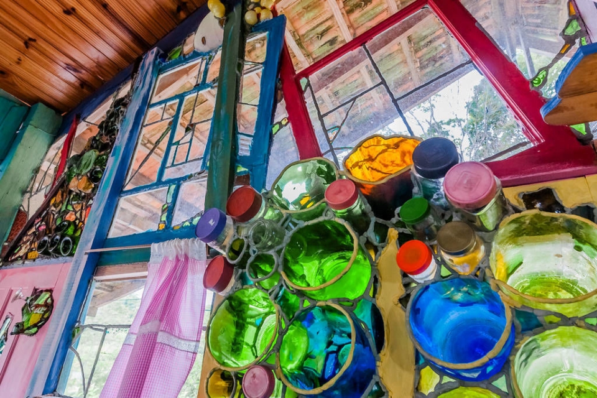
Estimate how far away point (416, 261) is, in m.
0.660
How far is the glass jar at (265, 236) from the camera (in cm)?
91.3
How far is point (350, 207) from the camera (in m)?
0.807
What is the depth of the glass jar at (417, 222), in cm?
72.6
